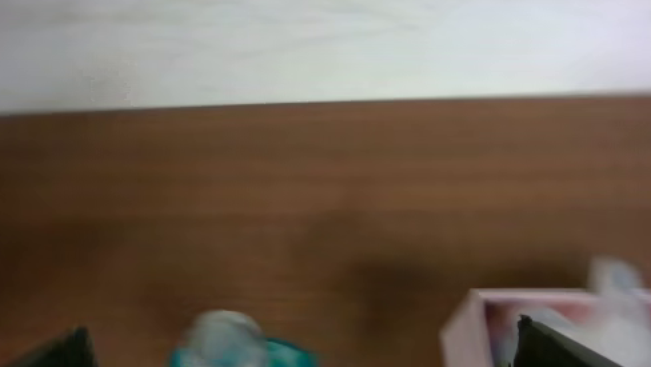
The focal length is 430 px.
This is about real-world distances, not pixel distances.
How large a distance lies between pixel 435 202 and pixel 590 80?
0.236 m

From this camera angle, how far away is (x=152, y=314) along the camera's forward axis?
36.3cm

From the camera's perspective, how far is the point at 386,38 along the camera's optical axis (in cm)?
44.0

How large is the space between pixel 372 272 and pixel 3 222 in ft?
1.211

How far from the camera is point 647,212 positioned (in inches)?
16.38

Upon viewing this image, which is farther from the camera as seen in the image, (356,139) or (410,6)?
(356,139)

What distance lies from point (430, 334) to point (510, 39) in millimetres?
299

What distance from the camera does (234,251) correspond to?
15.66 inches

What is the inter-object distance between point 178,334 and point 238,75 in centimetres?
27.5

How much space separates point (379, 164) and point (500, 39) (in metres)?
0.174

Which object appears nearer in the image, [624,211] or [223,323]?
[223,323]

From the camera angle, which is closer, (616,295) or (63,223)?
(616,295)

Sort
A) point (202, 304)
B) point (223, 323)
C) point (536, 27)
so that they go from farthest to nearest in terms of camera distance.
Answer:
point (536, 27) → point (202, 304) → point (223, 323)

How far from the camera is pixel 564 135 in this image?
1.553 feet

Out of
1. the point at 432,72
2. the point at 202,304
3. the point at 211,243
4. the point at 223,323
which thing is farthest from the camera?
the point at 432,72

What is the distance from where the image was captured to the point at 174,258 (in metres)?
0.394

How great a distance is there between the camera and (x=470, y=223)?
41.2 centimetres

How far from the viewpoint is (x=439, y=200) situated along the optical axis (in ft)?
1.401

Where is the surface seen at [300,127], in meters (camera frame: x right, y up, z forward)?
(-0.028, 0.062, 0.487)

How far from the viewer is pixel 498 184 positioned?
0.438m

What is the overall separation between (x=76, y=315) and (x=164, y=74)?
26.2 cm

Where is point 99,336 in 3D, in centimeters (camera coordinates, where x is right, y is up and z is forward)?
(-19.0, -12.9, 35.2)

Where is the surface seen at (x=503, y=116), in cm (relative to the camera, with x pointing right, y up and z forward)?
(19.8, 7.4, 49.0)
